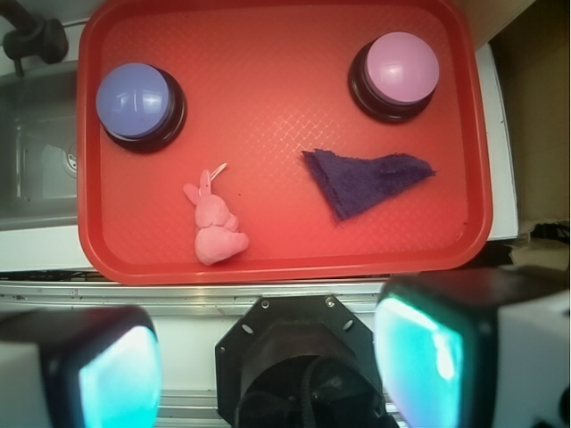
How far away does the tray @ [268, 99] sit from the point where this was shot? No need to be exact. about 300 millimeters
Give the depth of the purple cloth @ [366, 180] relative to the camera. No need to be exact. about 285 millimeters
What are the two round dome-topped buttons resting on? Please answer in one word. Tray
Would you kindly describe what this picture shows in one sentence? A red tray beside a sink holds a blue button, a pink button, a pink toy rabbit and a piece of purple cloth, with parts of a gripper visible at the bottom of the view.
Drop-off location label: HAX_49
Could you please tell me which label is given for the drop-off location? The drop-off location label is HAX_49.
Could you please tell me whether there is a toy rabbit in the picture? Yes, there is.
